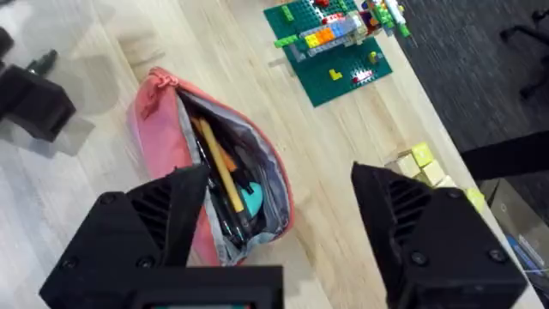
Determine whether the spot at (377, 84) or the spot at (128, 181) is closer to the camera.
a. the spot at (377, 84)
b. the spot at (128, 181)
b.
Determine whether the spot at (184, 141) or the spot at (217, 190) is closer to the camera.
a. the spot at (217, 190)
b. the spot at (184, 141)
b.
Determine whether the yellow-orange pen at (220, 168) or the spot at (377, 93) is closer to the camera.
a. the yellow-orange pen at (220, 168)
b. the spot at (377, 93)
a.
Determine whether the spot at (352, 233) or the open bag at (154, 129) is closer to the camera.
a. the spot at (352, 233)
b. the open bag at (154, 129)
b.
Depth to the spot at (521, 281), please.
a. 5.3 centimetres
b. 9.8 centimetres
b.
need distance the spot at (352, 233) to the yellow-orange pen at (220, 168)
a. 20.5 centimetres
b. 29.5 centimetres
a.
Distance, the spot at (217, 190) to the open bag at (154, 129)?
a. 4.7 centimetres
b. 9.2 centimetres
b.
